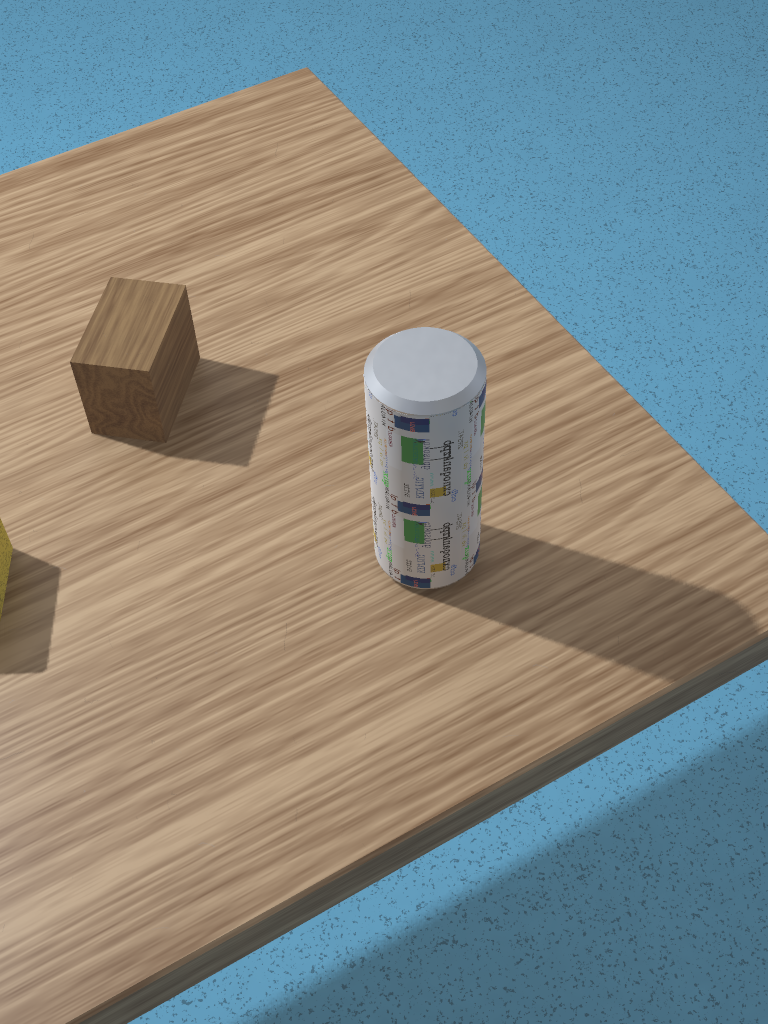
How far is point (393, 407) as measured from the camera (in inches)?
21.68

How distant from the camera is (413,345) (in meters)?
0.568

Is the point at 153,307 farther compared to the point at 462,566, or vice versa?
the point at 153,307

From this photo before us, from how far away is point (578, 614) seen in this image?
0.639 m

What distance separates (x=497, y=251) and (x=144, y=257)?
1192 millimetres

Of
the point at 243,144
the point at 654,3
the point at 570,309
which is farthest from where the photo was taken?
the point at 654,3

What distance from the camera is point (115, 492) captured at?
2.287 ft

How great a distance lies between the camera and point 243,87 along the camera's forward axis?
222.9 cm

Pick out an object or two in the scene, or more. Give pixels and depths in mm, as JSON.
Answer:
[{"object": "block", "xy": [136, 359], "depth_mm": 681}]

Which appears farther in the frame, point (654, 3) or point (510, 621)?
point (654, 3)

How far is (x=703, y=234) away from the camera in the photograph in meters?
1.951

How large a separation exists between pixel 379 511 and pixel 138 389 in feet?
0.520

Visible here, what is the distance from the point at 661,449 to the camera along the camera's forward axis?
704mm

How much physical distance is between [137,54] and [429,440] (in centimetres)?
196.0

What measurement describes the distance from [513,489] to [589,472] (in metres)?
0.042

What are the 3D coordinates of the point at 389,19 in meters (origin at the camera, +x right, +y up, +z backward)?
(0.010, 0.883, -2.347)

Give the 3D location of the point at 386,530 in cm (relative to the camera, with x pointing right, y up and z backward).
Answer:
(0.1, -0.9, -62.3)

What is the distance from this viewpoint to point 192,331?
73.8cm
